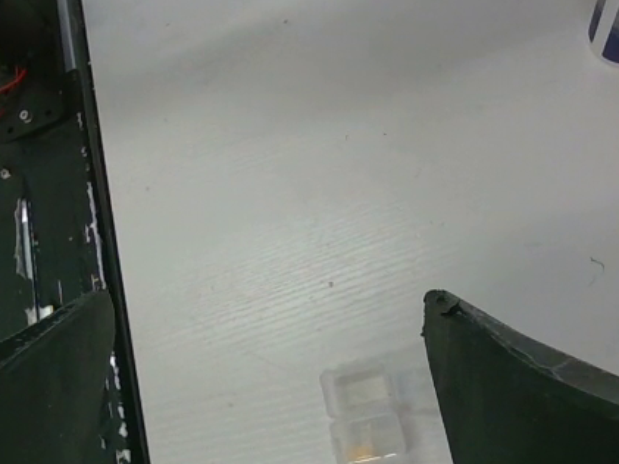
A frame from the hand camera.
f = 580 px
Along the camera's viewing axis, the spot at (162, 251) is 42 centimetres out.
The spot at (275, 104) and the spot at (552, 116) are 19 centimetres apart.
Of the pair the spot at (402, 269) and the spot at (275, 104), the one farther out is the spot at (275, 104).
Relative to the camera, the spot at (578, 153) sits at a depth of 36 centimetres.
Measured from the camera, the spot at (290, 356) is 37 centimetres away.
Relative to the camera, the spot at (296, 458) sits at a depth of 35 centimetres.
